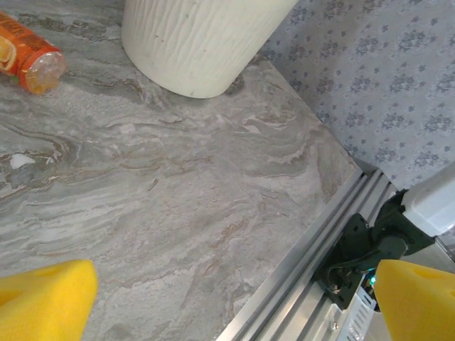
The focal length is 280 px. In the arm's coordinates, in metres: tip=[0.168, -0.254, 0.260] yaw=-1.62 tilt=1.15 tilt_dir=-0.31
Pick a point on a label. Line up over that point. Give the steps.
Label: at (23, 46)
Going straight down, the gripper lands at: (110, 338)
Offset right in the picture ≈ -0.170 m
Offset up in the picture ≈ 0.263 m
Picture right, in the arm's axes = (cos(yaw), sin(yaw)) = (cos(-1.62), sin(-1.62)) = (-0.049, -0.999)
Picture up, in the arm's axes = (-sin(yaw), cos(yaw)) = (0.999, -0.049)
Move = offset right * picture right + offset up * picture up = -0.170 * (-0.049, -0.999) + 0.263 * (0.999, -0.049) = (0.271, 0.157) m
Goal = tip + move = (0.168, -0.254) + (0.271, 0.157) = (0.439, -0.097) m
Length of the move = sqrt(0.271^2 + 0.157^2) = 0.313 m
Lined up to begin with (within 0.02 m)? 0.313 >= 0.02, so no
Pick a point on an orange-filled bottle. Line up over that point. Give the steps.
Orange-filled bottle: at (29, 58)
Going straight down, the gripper lands at: (110, 338)
Offset right in the picture ≈ -0.161 m
Offset up in the picture ≈ 0.253 m
Picture right, in the arm's axes = (cos(yaw), sin(yaw)) = (cos(-1.62), sin(-1.62)) = (-0.049, -0.999)
Picture up, in the arm's axes = (-sin(yaw), cos(yaw)) = (0.999, -0.049)
Move = offset right * picture right + offset up * picture up = -0.161 * (-0.049, -0.999) + 0.253 * (0.999, -0.049) = (0.261, 0.148) m
Goal = tip + move = (0.168, -0.254) + (0.261, 0.148) = (0.429, -0.106) m
Length of the move = sqrt(0.261^2 + 0.148^2) = 0.300 m
Lined up to begin with (within 0.02 m)? 0.300 >= 0.02, so no
